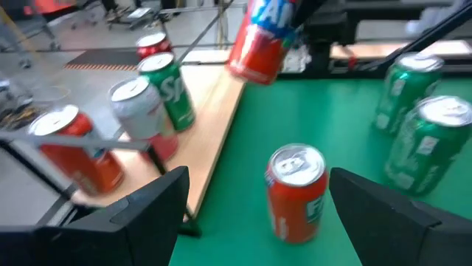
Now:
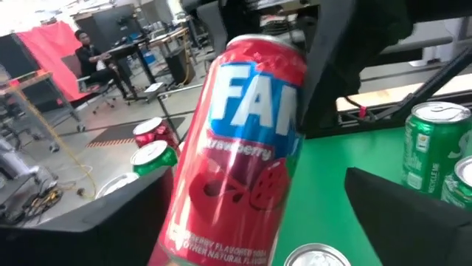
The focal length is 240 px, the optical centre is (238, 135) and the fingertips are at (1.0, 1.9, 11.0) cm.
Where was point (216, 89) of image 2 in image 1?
[257, 1]
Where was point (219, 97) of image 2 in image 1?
[257, 6]
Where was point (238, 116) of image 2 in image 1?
[262, 16]
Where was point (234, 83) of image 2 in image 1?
out of view
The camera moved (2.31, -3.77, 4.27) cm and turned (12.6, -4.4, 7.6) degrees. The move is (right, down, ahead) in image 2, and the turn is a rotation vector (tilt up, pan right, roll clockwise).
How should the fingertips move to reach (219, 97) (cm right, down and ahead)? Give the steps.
In image 1: (257, 6)
Lens distortion: small
With the camera's turn undone = (257, 6) rotated by (-12.6, 4.4, -7.6) degrees = (261, 65)
Parallax in x = 261 − 219 = 42 px
Pixels from centre = 261 − 238 = 23 px
Depth = (focal length × move right − pixels from centre × move ahead) ÷ parallax = (240 × 2.31 − 23 × 4.27) ÷ 42 = (554.4 − 98.21) ÷ 42 = 456.19 ÷ 42 = 10.9 cm
Right of the camera = (x − centre x) × depth ÷ focal length = (219 − 238) × 10.9 ÷ 240 = -0.9 cm
Down from the camera = (y − centre y) × depth ÷ focal length = (97 − 135) × 10.9 ÷ 240 = -1.7 cm
Offset = (right, down, depth) − fingertips = (-0.9, -1.7, 10.9) − (1.0, 1.9, 11.0) = (-1.9, -3.6, -0.1) cm
Between the fingers? no
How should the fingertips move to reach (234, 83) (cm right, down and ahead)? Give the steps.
In image 1: out of view, so can't triangulate
Estimated depth ≈ 11.6 cm
Right of the camera = (x − centre x) × depth ÷ focal length = (234 − 238) × 11.6 ÷ 240 = -0.2 cm
Down from the camera = (y − centre y) × depth ÷ focal length = (83 − 135) × 11.6 ÷ 240 = -2.5 cm
Offset = (right, down, depth) − fingertips = (-0.2, -2.5, 11.6) − (1.0, 1.9, 11.0) = (-1.2, -4.4, 0.6) cm
Between the fingers? no
